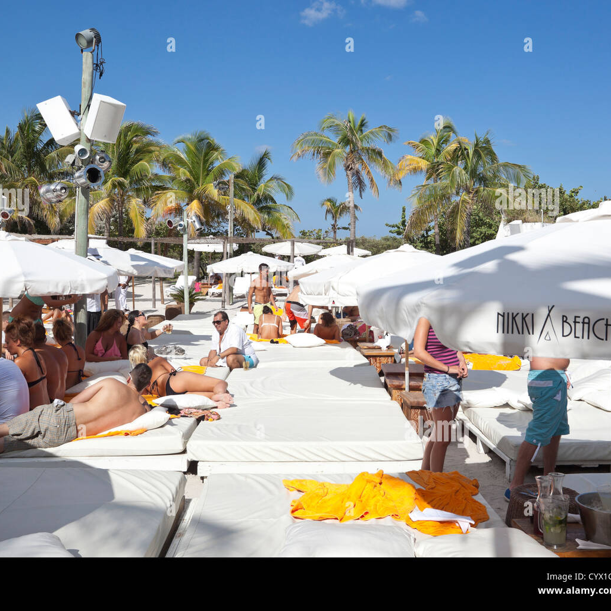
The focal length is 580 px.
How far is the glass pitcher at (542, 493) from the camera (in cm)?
331.4
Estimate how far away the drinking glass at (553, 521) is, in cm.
317.4
